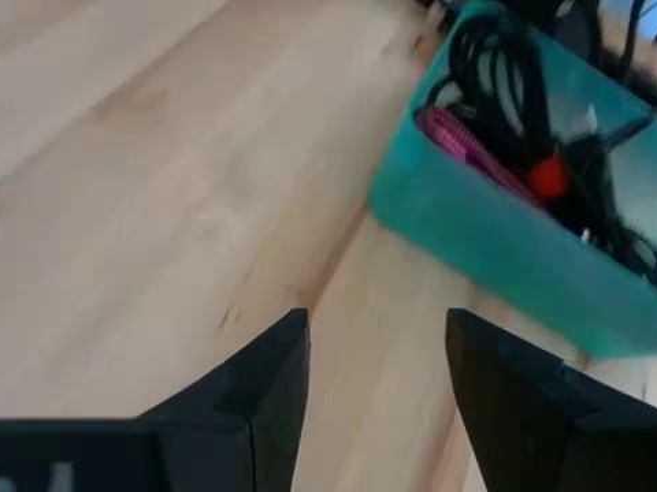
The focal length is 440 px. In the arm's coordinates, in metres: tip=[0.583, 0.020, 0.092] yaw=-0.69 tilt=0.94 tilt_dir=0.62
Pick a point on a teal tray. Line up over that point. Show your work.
Teal tray: pixel (437, 202)
Going straight down, the gripper lands at: (294, 397)
Error right in the picture ≈ 0.050 m
Error up in the picture ≈ 0.082 m
Picture right, in the arm's axes = (cos(yaw), sin(yaw)) = (cos(-0.69), sin(-0.69)) = (0.771, -0.637)
Picture up, in the arm's axes = (-sin(yaw), cos(yaw)) = (0.637, 0.771)
Move = error right · picture right + error up · picture up = 0.050 · (0.771, -0.637) + 0.082 · (0.637, 0.771) = (0.091, 0.031) m
Goal = tip + move = (0.583, 0.020) + (0.091, 0.031) = (0.674, 0.051) m
Length of the move = √(0.091² + 0.031²) = 0.096 m
Lined up before moving (within 0.02 m)? 0.096 ≥ 0.02, so no
